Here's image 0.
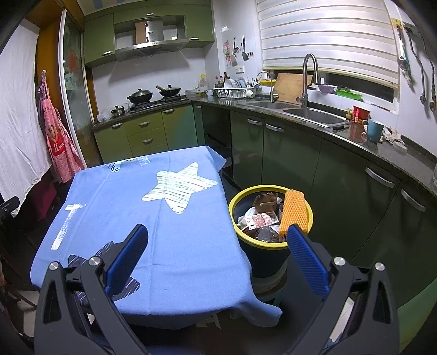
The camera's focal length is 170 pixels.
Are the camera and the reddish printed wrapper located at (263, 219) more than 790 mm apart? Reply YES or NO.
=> NO.
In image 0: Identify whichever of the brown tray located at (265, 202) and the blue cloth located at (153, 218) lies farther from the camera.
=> The brown tray.
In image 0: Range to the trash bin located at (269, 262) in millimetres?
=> 422 mm.
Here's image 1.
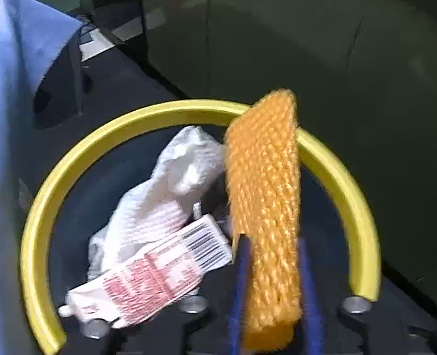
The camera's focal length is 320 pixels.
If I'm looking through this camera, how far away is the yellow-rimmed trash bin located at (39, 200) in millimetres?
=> 200 mm.
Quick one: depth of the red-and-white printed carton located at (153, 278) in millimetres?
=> 187 mm.
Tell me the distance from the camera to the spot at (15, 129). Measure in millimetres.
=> 221 mm.
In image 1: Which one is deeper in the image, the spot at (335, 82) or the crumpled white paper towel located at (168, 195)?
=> The spot at (335, 82).
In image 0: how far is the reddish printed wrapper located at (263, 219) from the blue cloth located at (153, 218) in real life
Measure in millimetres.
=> 281 mm.
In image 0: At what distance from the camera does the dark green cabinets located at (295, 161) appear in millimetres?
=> 824 mm.
